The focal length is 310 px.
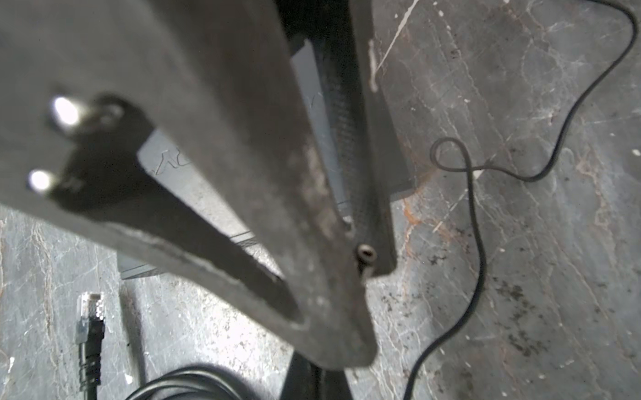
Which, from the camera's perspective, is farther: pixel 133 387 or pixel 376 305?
pixel 133 387

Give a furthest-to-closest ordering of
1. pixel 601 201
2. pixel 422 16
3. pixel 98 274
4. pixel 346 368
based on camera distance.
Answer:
pixel 98 274 → pixel 422 16 → pixel 601 201 → pixel 346 368

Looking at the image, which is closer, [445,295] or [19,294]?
[445,295]

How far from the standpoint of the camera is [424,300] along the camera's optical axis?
0.156 m

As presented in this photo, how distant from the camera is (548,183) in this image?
15.0cm

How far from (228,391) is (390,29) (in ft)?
0.685

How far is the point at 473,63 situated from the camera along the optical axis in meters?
0.164

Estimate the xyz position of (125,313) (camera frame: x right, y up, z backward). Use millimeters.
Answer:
(-119, -64, -193)

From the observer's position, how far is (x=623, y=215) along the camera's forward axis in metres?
0.142

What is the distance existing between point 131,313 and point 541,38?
0.275m

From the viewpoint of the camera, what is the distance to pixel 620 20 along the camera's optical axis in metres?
0.151

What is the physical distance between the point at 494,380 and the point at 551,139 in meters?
0.111

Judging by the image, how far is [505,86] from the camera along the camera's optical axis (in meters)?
0.159

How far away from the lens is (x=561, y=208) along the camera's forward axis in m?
0.148

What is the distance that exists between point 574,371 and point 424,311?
6.4 centimetres

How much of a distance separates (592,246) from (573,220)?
0.042 feet

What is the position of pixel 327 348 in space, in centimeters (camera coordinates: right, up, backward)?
(0.1, -3.0, -6.9)

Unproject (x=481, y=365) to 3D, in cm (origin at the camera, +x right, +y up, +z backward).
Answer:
(7.4, -7.1, -14.8)

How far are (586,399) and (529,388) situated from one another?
21 millimetres

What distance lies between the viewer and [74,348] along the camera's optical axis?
0.650 ft

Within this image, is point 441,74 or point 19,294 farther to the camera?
point 19,294

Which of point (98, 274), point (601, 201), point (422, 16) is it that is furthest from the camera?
point (98, 274)

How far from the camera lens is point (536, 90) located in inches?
6.14
